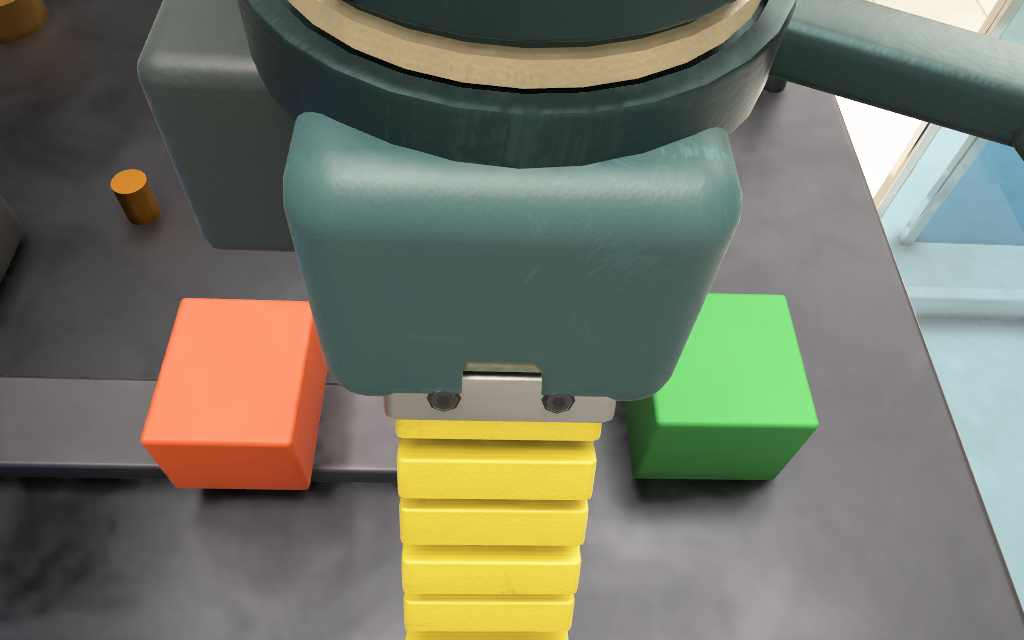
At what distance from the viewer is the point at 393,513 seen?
304 mm

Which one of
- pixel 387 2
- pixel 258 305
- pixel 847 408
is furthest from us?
pixel 847 408

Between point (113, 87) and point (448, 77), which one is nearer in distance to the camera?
point (448, 77)

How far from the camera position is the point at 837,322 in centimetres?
36.9

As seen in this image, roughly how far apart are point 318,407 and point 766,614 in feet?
0.614

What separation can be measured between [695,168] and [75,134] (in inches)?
16.62

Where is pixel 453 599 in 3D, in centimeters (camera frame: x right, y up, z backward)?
(-1.1, -5.0, -14.0)

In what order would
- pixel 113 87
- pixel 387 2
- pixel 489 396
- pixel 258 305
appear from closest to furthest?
1. pixel 387 2
2. pixel 489 396
3. pixel 258 305
4. pixel 113 87

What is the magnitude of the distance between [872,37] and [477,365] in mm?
63

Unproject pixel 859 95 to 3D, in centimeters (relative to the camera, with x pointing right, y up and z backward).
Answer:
(4.3, 2.8, -9.6)

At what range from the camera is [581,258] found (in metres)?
0.086

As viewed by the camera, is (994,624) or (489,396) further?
(994,624)

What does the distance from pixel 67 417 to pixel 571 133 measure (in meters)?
0.297

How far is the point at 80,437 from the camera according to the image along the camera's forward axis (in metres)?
0.302

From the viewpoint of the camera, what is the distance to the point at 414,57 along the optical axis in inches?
3.04

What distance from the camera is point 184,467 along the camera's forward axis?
0.891ft

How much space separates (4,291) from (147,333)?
0.072 metres

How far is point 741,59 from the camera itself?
8.3 cm

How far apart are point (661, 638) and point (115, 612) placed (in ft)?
0.646

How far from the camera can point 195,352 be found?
0.276 meters

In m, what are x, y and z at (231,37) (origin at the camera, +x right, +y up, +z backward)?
(-0.035, 0.035, -0.097)

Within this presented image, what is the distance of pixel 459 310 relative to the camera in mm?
94

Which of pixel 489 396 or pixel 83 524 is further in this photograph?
pixel 83 524
